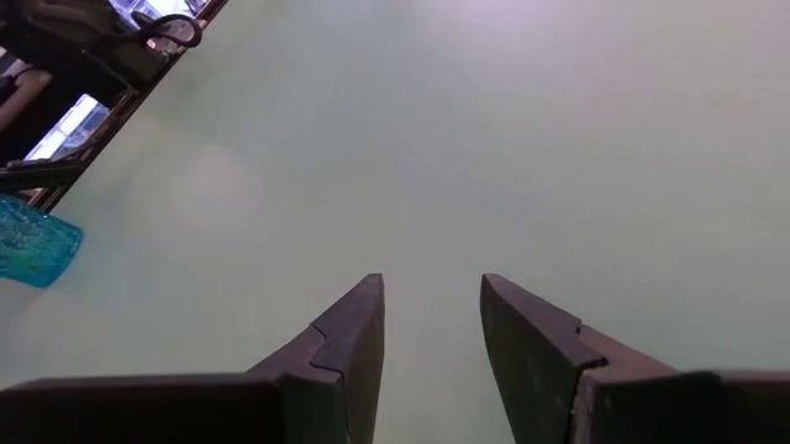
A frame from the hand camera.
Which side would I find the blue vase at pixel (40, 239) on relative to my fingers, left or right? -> left
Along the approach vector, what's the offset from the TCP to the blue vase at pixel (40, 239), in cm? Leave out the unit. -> 21.9
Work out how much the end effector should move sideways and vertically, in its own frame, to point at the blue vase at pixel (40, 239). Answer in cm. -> left by 32.5 and down by 7.9
